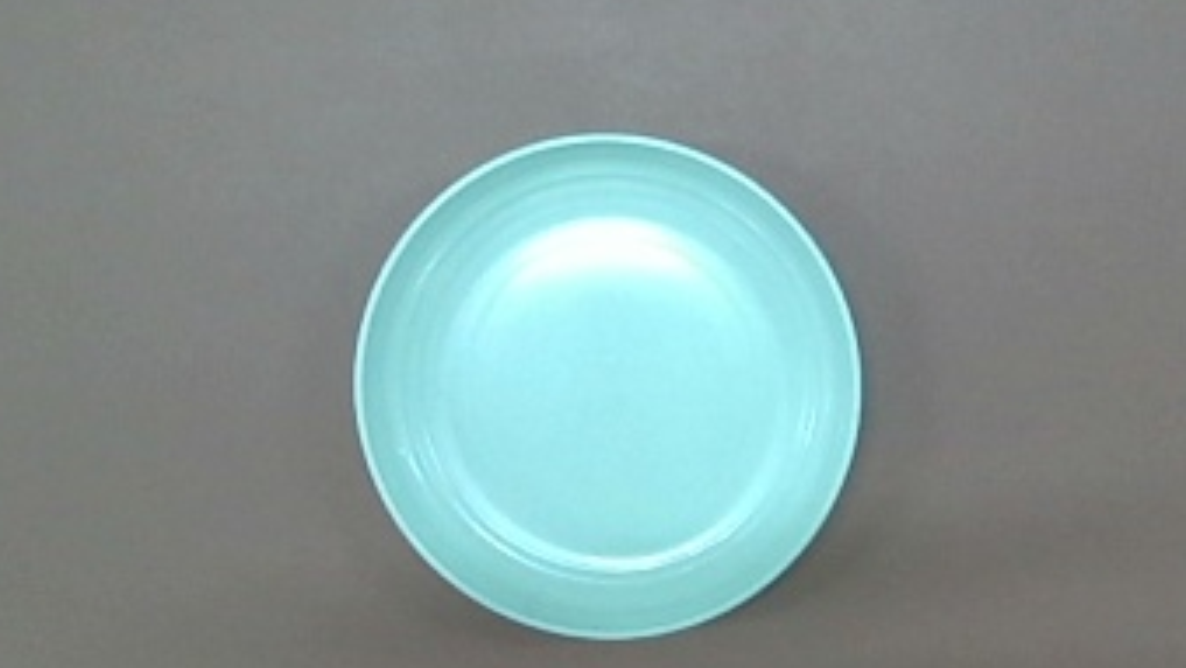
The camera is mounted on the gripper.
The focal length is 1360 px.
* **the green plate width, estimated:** 19.6 cm.
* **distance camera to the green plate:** 54.8 cm.
